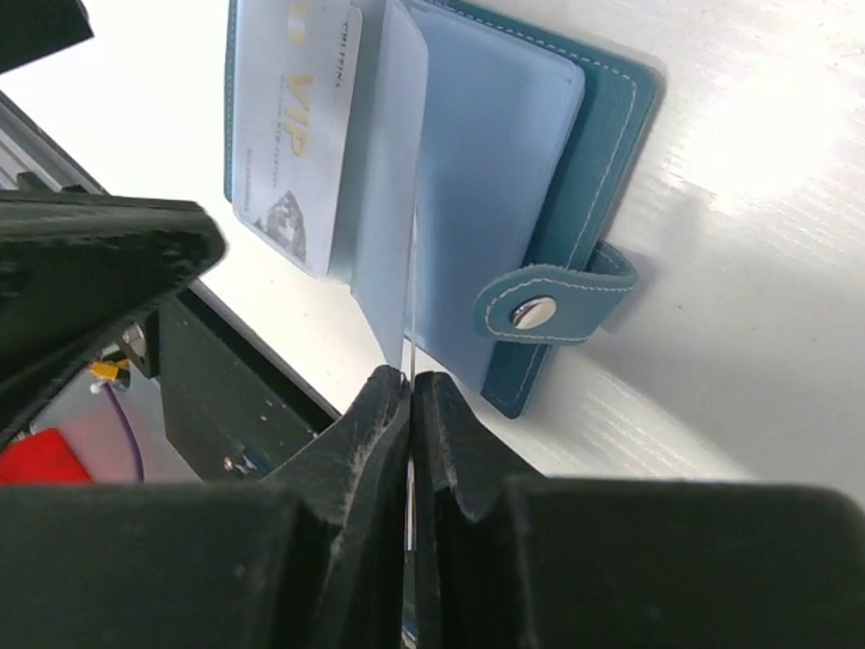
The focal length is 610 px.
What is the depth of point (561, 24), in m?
0.139
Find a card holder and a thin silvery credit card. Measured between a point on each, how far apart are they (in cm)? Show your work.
Card holder: pixel (500, 117), depth ≈ 14.6 cm
Thin silvery credit card: pixel (297, 23), depth ≈ 18.2 cm
Gap in the image plane ≈ 6.9 cm
Depth gap = 18.2 - 14.6 = 3.6 cm
Total distance = √(gap in the image plane² + depth gap²) = √(6.9² + 3.6²) = 7.8 cm
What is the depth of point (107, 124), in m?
0.331
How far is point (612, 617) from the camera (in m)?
0.030
